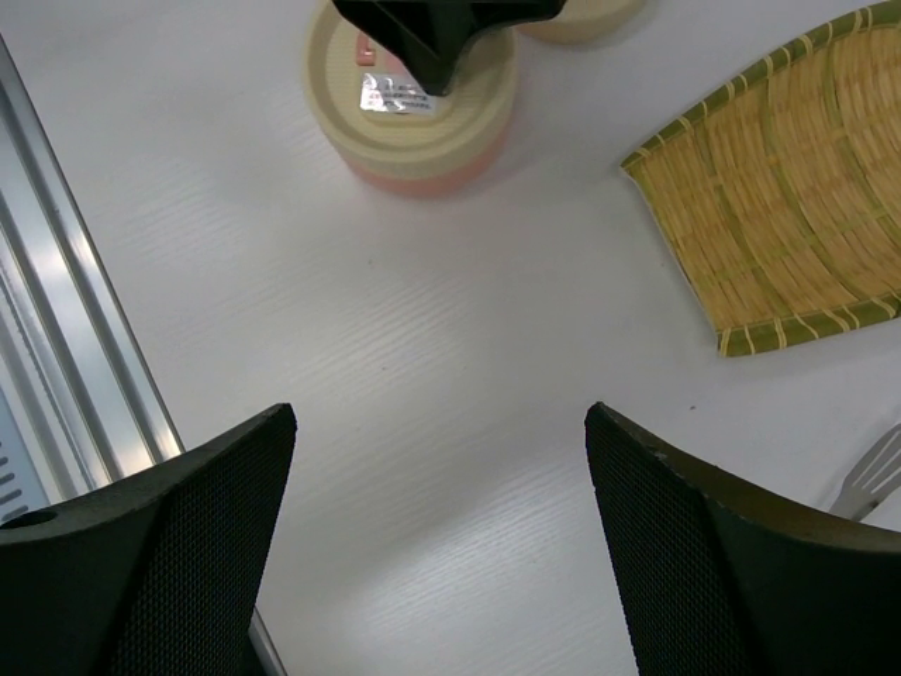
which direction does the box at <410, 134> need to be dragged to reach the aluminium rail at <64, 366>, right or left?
Left

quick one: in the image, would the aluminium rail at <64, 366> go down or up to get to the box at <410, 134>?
Up

